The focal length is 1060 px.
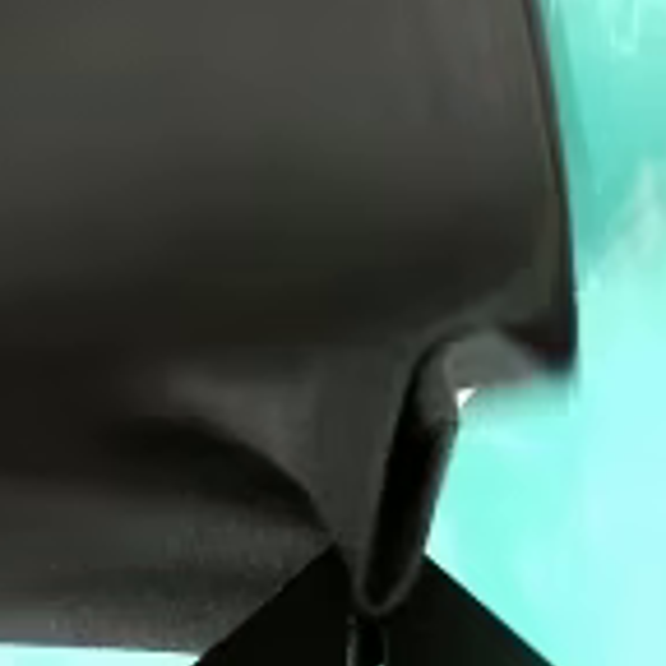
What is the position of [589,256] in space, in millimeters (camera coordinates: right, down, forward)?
(72, -21, 299)

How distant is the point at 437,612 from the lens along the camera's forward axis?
13.3 cm

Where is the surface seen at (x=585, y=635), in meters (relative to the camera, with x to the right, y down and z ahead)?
(0.085, 0.102, 0.352)

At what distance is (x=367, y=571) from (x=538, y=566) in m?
0.213

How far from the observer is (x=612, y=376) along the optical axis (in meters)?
0.314

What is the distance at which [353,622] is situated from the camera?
0.423 ft

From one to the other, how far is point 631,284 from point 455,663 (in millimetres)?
204

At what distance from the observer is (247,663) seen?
115 mm

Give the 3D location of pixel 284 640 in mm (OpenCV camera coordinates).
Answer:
(-6, 36, 121)

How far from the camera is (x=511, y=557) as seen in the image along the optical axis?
34.4cm

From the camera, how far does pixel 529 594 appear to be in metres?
0.349

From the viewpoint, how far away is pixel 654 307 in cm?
30.4

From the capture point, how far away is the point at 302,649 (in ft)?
0.392

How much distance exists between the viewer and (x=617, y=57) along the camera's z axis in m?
0.278
